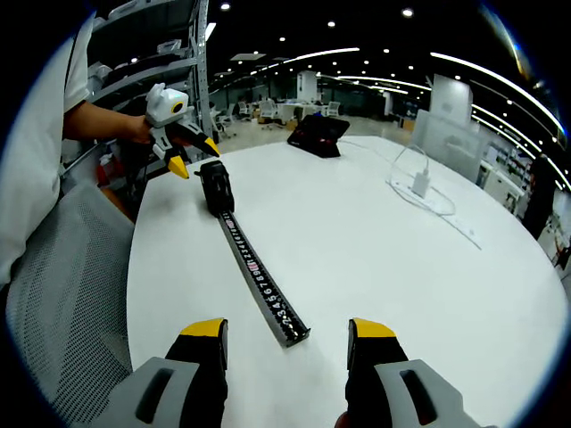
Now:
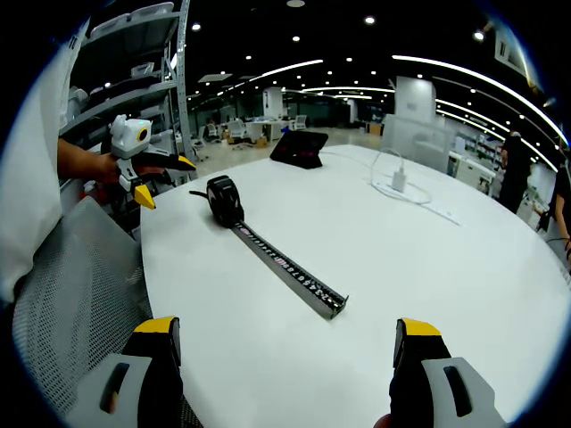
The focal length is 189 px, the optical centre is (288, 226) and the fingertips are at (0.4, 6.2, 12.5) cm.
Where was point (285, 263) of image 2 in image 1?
[256, 269]
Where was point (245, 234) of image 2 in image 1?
[229, 228]
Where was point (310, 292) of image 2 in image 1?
[270, 312]
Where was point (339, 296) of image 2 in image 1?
[302, 324]
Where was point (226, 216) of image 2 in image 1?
[214, 204]
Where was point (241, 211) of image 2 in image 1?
[231, 201]
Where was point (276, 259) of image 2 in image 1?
[248, 263]
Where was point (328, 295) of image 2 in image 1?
[291, 319]
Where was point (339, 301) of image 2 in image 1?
[300, 330]
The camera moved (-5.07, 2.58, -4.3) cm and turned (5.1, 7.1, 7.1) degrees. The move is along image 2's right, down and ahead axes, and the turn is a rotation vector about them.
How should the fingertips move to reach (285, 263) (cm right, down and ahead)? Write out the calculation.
Match in image 1: (256, 269)
Lens distortion: small
Without the rotation = (256, 269) rotated by (-5.1, -7.1, -7.1) degrees = (237, 294)
Parallax in x = 237 - 285 = -48 px
Pixels from centre = 237 - 288 = -51 px
Depth = (focal length × move right - pixels from centre × move ahead) / parallax = (189 × (-5.07) - (-51) × (-4.3)) / (-48) = (-958.23 - 219.3) / (-48) = -1177.53 / (-48) = 24.5 cm
Right of the camera = (x - centre x) × depth / focal length = (285 - 288) × 24.5 / 189 = -0.4 cm
Down from the camera = (y - centre y) × depth / focal length = (263 - 226) × 24.5 / 189 = 4.8 cm
From the fingertips = (right, down, depth) - fingertips = (-0.4, 4.8, 24.5) - (0.4, 6.2, 12.5) = (-0.8, -1.4, 12.0) cm
If I closed now, would that point be between the fingertips? no
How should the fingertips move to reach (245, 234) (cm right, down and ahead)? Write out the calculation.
Match in image 1: (229, 228)
Lens distortion: small
Without the rotation = (229, 228) rotated by (-5.1, -7.1, -7.1) degrees = (203, 255)
Parallax in x = 203 - 245 = -42 px
Pixels from centre = 203 - 288 = -85 px
Depth = (focal length × move right - pixels from centre × move ahead) / parallax = (189 × (-5.07) - (-85) × (-4.3)) / (-42) = (-958.23 - 365.5) / (-42) = -1323.73 / (-42) = 31.5 cm
Right of the camera = (x - centre x) × depth / focal length = (245 - 288) × 31.5 / 189 = -7.2 cm
Down from the camera = (y - centre y) × depth / focal length = (234 - 226) × 31.5 / 189 = 1.3 cm
From the fingertips = (right, down, depth) - fingertips = (-7.2, 1.3, 31.5) - (0.4, 6.2, 12.5) = (-7.6, -4.9, 19.0) cm
If I closed now, would that point be between the fingertips? no
